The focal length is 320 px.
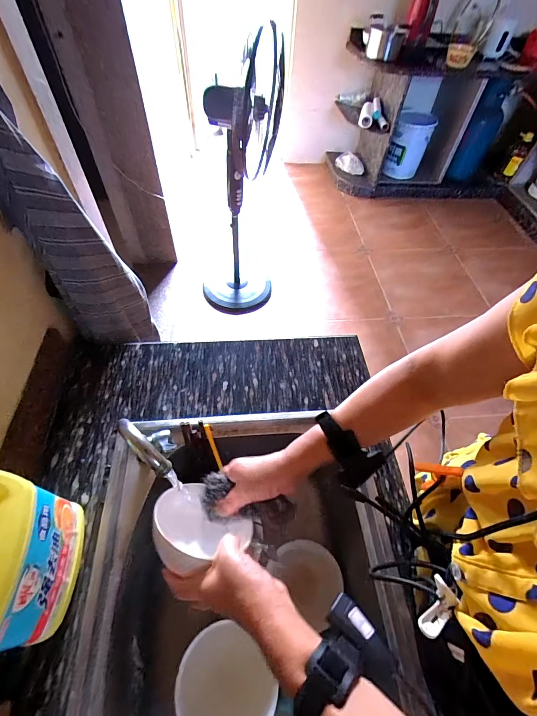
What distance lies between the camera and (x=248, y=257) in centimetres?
165.2

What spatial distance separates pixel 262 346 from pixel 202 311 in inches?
44.76

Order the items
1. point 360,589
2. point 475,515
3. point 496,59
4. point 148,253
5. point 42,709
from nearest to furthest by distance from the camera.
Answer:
point 475,515 → point 42,709 → point 360,589 → point 148,253 → point 496,59

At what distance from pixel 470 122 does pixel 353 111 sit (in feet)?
2.514

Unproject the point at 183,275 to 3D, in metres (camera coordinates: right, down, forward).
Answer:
(-0.470, -0.454, 1.769)

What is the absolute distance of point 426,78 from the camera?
1.884 m

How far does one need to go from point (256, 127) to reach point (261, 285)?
0.744 meters

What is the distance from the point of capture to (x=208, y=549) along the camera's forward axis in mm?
444

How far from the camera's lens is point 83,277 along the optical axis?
1.858 ft

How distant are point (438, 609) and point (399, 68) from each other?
2.544 meters

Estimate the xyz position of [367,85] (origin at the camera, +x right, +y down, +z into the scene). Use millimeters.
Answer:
(654, -1809, 2159)

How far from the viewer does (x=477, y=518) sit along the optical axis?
0.305 meters

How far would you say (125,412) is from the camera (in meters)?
0.555

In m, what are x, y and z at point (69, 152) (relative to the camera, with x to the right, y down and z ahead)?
(-0.402, -0.413, 0.650)

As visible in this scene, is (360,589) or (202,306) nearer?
(360,589)

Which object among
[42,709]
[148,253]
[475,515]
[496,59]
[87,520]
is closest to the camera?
[475,515]

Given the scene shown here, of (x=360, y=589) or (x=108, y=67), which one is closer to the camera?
(x=360, y=589)

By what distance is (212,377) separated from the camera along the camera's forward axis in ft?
1.983

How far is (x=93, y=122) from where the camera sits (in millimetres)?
1173

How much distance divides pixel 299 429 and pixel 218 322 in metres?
1.247

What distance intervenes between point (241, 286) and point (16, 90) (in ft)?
3.976

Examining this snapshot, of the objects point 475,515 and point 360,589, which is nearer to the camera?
point 475,515

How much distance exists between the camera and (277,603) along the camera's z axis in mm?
318
